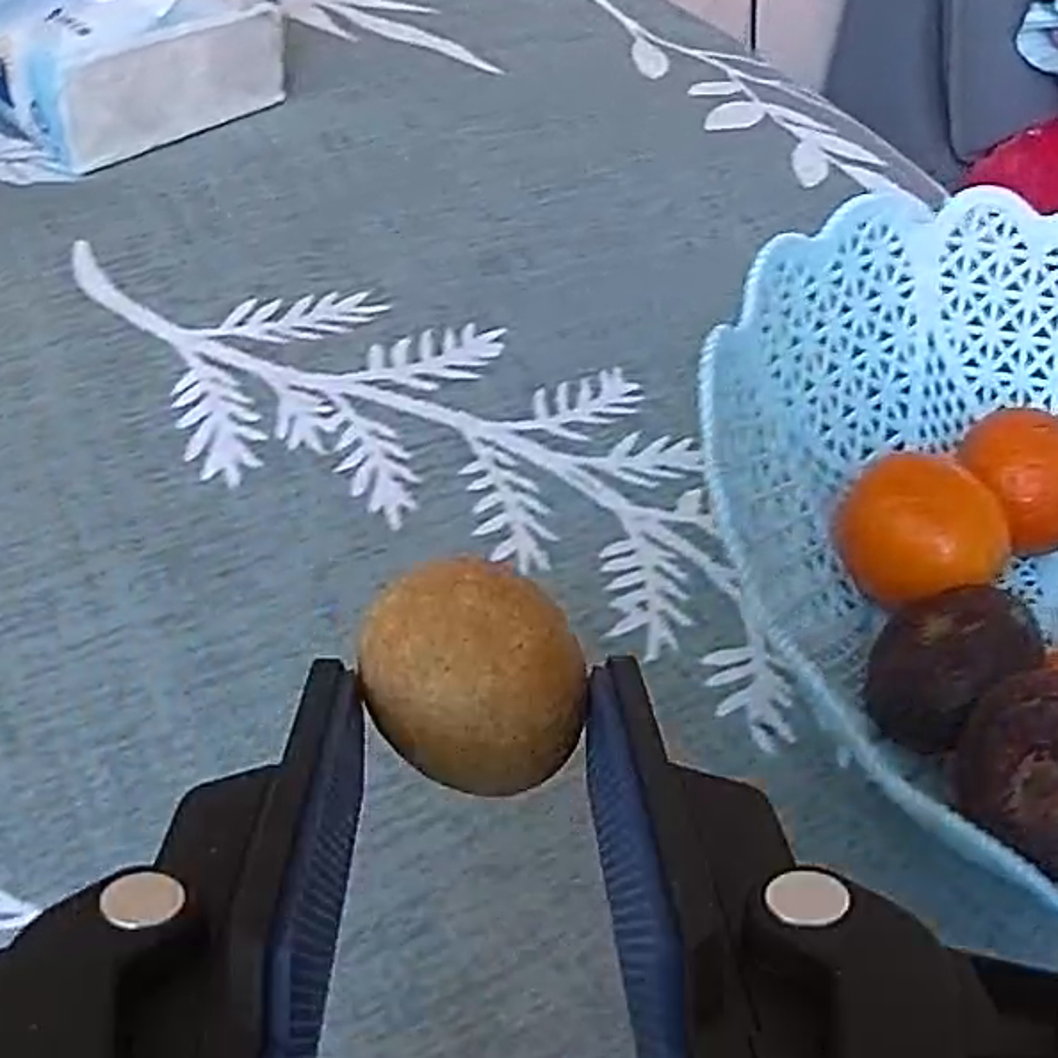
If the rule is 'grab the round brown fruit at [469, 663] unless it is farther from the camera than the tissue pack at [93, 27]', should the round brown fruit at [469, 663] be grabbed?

yes

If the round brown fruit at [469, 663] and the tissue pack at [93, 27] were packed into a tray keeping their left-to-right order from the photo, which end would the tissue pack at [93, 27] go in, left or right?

left

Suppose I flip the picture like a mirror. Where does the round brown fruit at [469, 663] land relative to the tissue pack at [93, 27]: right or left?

left

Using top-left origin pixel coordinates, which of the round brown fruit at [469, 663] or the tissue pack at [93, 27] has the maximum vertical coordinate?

the round brown fruit

